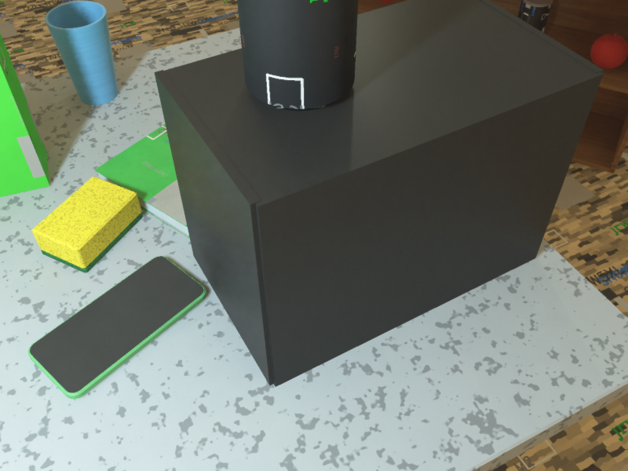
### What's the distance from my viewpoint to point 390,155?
16.3 inches

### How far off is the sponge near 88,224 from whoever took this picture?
24.3 inches

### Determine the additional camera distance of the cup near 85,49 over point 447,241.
9.0 inches

